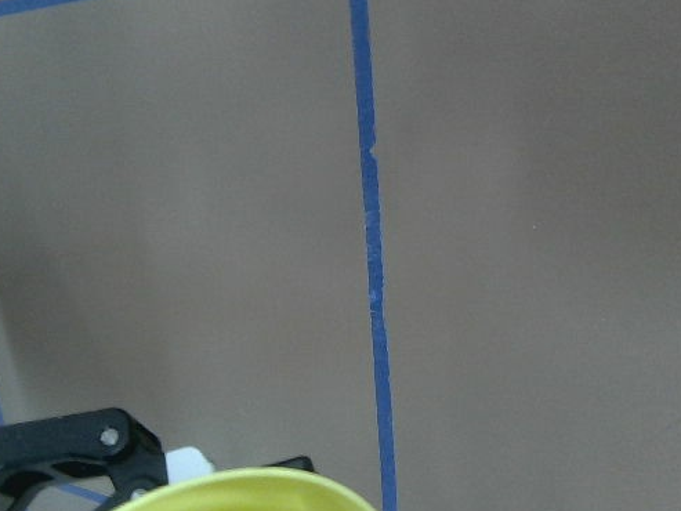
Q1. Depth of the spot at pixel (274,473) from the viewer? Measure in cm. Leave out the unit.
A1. 14

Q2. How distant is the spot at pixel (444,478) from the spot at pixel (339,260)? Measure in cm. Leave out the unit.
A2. 14

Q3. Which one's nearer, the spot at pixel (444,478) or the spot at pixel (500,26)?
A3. spot at pixel (500,26)

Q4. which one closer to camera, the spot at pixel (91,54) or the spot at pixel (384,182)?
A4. spot at pixel (384,182)

